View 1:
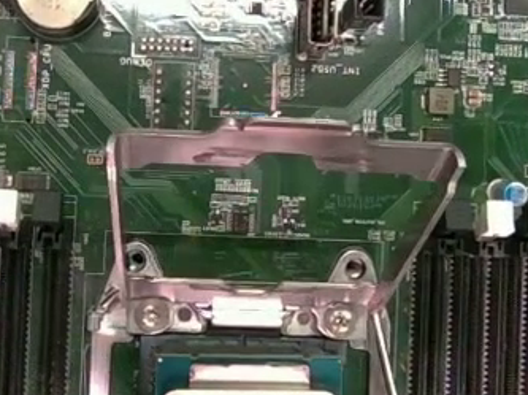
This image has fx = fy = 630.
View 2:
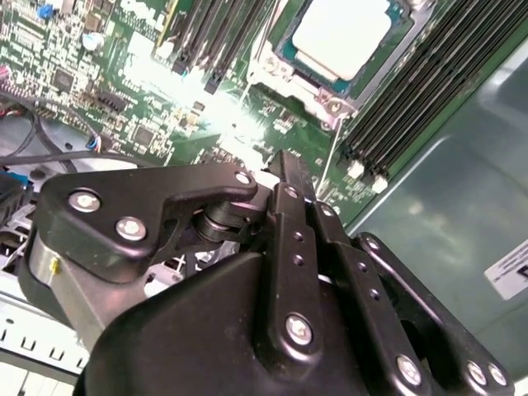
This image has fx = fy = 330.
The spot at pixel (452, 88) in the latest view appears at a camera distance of 19.6cm.
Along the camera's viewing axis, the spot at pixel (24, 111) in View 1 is 15.3cm out.
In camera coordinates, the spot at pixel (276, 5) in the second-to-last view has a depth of 16.2cm.
